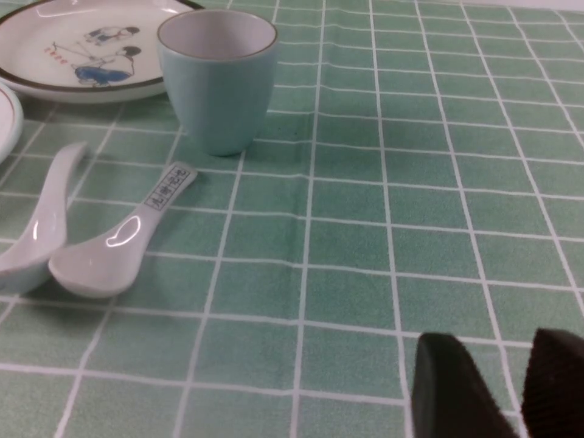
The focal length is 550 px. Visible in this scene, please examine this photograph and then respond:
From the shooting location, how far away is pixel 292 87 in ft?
1.489

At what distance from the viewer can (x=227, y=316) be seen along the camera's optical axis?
0.914 ft

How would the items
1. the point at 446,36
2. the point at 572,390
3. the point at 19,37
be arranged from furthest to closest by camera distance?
the point at 446,36, the point at 19,37, the point at 572,390

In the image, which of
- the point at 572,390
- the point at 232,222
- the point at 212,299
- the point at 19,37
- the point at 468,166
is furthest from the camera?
the point at 19,37

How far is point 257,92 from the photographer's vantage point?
0.343 metres

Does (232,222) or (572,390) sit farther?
(232,222)

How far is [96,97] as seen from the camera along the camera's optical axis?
39.1 centimetres

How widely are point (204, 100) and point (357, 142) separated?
119mm

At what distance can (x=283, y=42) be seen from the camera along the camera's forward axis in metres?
0.514

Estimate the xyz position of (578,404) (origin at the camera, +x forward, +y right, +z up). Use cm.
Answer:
(9.8, 5.1, -3.3)

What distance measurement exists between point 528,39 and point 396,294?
369 mm

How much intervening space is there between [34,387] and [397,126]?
29.6 centimetres

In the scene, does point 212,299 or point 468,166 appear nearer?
point 212,299

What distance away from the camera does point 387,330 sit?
0.908 feet

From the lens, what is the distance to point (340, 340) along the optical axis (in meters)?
0.270

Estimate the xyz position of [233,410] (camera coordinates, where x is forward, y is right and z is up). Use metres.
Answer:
(0.241, -0.026, -0.084)

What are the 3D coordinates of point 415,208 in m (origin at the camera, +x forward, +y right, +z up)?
(0.348, 0.078, 0.007)

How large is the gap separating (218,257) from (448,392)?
23.1 centimetres

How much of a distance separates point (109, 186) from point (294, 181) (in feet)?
0.386

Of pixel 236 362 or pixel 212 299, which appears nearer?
pixel 236 362

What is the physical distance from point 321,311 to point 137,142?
0.626ft

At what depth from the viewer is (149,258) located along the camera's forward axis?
306mm

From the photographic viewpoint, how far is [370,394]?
0.249m
